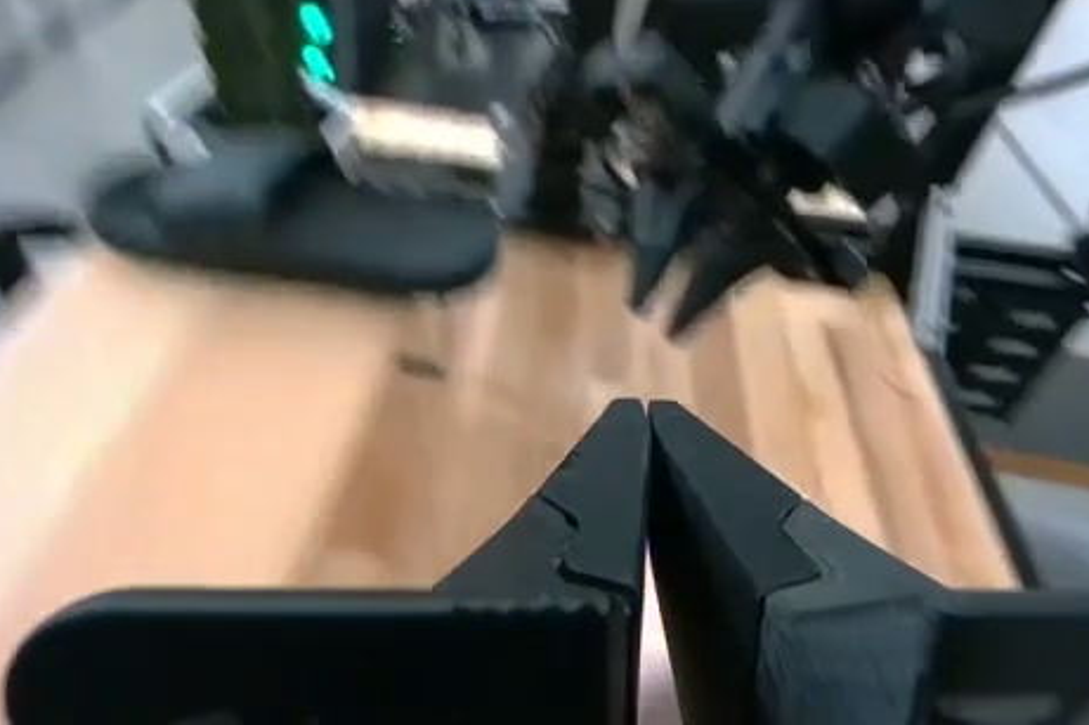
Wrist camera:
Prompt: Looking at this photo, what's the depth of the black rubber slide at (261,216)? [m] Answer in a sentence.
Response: The camera sees the black rubber slide at (261,216) at a depth of 0.44 metres.

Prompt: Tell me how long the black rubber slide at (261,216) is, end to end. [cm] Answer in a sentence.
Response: A ruler laid along the black rubber slide at (261,216) would read about 24 centimetres.

